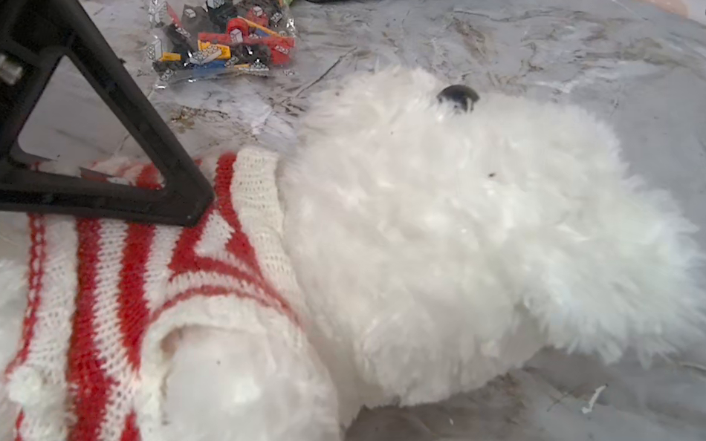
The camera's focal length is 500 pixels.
**Depth-wise, the point at (105, 417) or the point at (468, 362): which comes first?
(A) the point at (105, 417) (B) the point at (468, 362)**
A

**Which is nearer to the camera, would you say: the point at (264, 173) or the point at (98, 354)?
(A) the point at (264, 173) (B) the point at (98, 354)**
B

**distance camera the point at (574, 315)
(A) 69 mm (B) 144 mm**
B

